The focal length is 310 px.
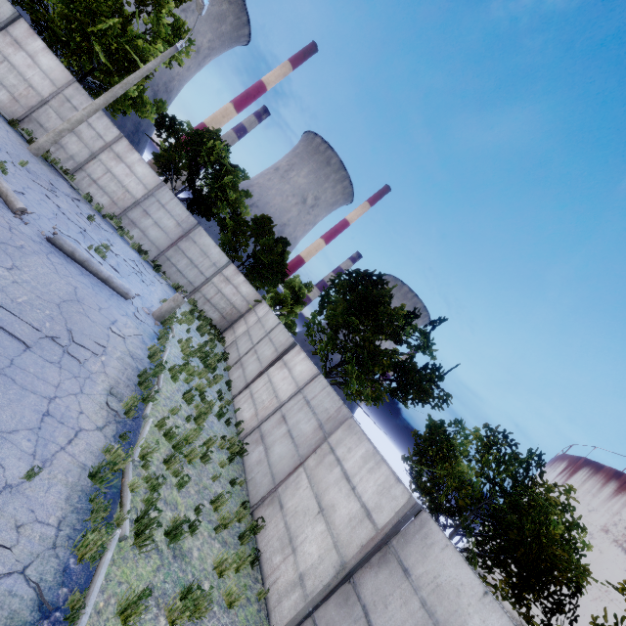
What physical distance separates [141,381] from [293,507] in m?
4.98

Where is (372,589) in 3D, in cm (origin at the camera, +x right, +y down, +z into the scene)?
(104, 485, 549)

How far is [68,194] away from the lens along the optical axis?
14961 millimetres

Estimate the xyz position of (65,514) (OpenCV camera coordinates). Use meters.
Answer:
(-3.40, 2.77, 4.29)

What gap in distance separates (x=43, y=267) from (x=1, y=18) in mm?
15201

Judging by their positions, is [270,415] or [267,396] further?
[267,396]

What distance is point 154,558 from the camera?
4.99 meters

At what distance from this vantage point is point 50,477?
4426 millimetres

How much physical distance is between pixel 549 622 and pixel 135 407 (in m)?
10.4

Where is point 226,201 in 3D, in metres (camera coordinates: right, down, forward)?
(-6.82, -8.75, 24.66)

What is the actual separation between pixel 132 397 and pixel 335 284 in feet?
33.7

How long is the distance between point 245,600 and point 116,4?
88.3 ft

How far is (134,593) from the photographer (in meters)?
4.06

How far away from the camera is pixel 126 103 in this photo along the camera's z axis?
61.5ft

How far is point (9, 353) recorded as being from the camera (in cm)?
545

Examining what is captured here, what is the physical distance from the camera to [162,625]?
4.36 metres

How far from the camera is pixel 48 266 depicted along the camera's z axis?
862 cm

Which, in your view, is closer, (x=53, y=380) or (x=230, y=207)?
(x=53, y=380)

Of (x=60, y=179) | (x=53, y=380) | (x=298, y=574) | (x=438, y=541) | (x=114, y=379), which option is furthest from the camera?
(x=60, y=179)

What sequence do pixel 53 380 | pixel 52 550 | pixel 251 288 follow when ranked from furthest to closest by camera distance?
1. pixel 251 288
2. pixel 53 380
3. pixel 52 550

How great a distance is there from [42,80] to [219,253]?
11503 mm

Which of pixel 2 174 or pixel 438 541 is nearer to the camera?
pixel 438 541

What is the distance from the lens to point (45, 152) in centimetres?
1560
